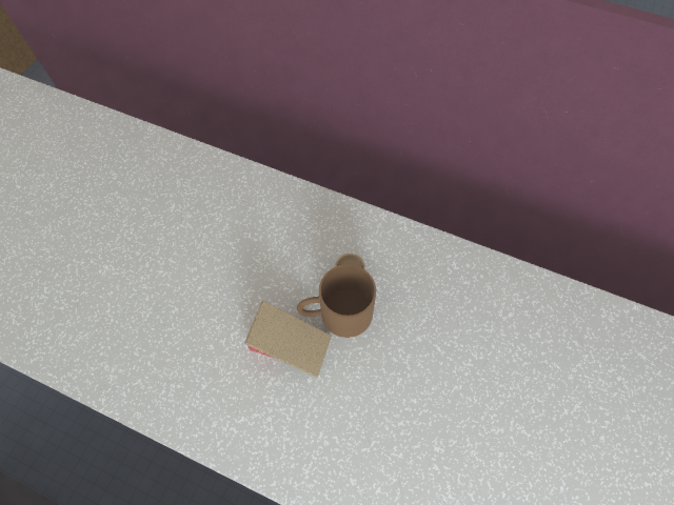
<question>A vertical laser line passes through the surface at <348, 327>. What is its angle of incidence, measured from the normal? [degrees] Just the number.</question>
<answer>90</answer>
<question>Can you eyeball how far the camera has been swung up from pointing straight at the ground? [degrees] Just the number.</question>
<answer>27</answer>
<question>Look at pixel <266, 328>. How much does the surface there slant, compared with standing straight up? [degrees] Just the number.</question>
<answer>56</answer>
